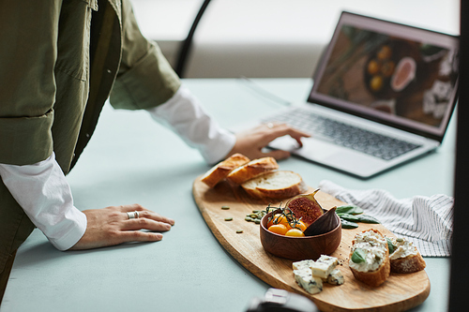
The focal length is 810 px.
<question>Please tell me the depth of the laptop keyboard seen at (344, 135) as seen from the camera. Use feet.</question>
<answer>~5.0 ft</answer>
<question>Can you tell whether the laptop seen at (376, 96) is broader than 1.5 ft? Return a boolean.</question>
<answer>false</answer>
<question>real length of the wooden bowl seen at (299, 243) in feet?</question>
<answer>~0.3 ft</answer>
